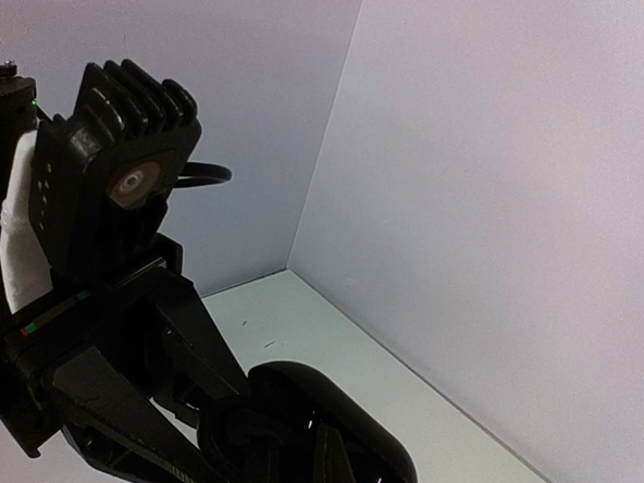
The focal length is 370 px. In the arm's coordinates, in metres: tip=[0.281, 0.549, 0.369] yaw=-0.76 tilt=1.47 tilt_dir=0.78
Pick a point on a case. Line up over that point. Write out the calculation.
Case: at (350, 418)
Where the gripper would land: below the picture
Gap right in the picture: about 0.018 m
Gap up in the picture: about 0.010 m
Picture right, in the arm's axes = (cos(yaw), sin(yaw)) = (cos(-0.76), sin(-0.76)) = (0.725, -0.689)
Picture up, in the arm's axes = (-sin(yaw), cos(yaw)) = (0.689, 0.725)
Move = gap right * picture right + gap up * picture up = 0.018 * (0.725, -0.689) + 0.010 * (0.689, 0.725) = (0.020, -0.005) m
Goal = tip + move = (0.281, 0.549) + (0.020, -0.005) = (0.301, 0.544) m
Distance to move = sqrt(0.020^2 + (-0.005)^2) = 0.021 m
Lined up before the move (within 0.02 m)? 0.021 >= 0.02, so no
